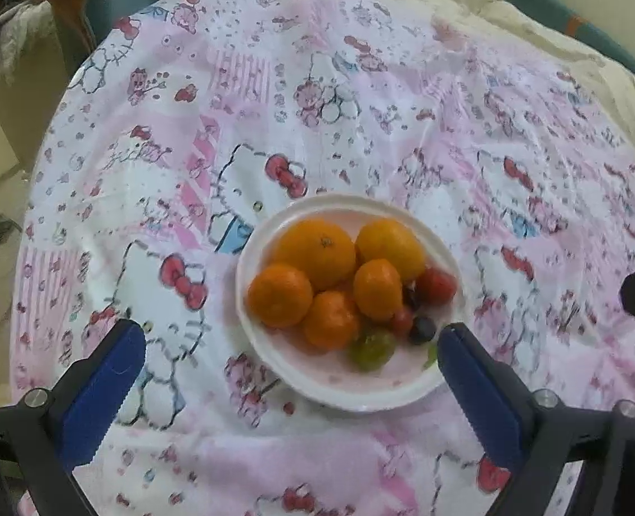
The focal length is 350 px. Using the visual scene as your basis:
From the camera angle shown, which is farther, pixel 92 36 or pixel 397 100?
pixel 397 100

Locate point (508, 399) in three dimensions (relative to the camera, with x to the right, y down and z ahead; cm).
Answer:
(4.6, 3.5, 7.0)

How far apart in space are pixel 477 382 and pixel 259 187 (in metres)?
0.28

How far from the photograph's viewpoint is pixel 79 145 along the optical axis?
0.29m

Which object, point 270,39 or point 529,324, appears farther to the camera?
point 270,39

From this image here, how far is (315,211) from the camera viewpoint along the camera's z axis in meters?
0.31

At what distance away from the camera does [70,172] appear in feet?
0.93

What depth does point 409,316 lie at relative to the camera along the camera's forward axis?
270mm

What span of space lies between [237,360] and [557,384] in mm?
294

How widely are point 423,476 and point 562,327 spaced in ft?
0.75

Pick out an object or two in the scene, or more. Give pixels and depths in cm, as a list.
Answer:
- green grape [371, 349]: 25.1 cm
- pink cartoon-print sheet [345, 101]: 39.6 cm
- dark grape [423, 330]: 27.0 cm

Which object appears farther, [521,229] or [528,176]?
[528,176]

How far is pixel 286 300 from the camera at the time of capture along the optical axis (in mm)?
234

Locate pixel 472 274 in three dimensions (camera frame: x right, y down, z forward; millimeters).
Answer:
(153, 18, 319)

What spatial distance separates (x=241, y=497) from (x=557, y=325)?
348 millimetres

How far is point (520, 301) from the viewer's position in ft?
0.98

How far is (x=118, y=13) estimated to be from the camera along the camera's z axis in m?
0.31

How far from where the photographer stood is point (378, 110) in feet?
1.44
